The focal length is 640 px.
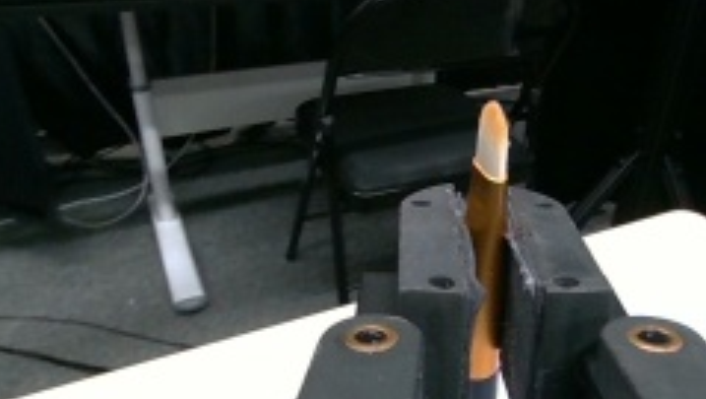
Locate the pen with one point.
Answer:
(485, 255)

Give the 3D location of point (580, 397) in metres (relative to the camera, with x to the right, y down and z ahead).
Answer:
(0.030, 0.026, 0.080)

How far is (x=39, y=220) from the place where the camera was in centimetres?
170.1

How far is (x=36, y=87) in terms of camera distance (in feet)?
5.748

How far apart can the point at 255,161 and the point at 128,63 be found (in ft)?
2.166

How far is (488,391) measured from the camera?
105mm

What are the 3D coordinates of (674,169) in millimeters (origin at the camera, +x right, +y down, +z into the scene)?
(713, -67, 1347)

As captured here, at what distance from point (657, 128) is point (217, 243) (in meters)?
1.098

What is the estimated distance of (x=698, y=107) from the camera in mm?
1284

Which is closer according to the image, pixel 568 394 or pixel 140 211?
pixel 568 394

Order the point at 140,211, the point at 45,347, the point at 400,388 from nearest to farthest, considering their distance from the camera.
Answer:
1. the point at 400,388
2. the point at 45,347
3. the point at 140,211

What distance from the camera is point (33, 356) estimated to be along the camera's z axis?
1.364m

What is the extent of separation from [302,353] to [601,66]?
1.079 m

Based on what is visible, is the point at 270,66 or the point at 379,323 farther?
the point at 270,66

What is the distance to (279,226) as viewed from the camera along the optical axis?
5.784 feet

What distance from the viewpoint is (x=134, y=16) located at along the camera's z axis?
143.4 centimetres

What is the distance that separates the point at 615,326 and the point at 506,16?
1.043 m

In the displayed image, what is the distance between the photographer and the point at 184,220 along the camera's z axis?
70.41 inches
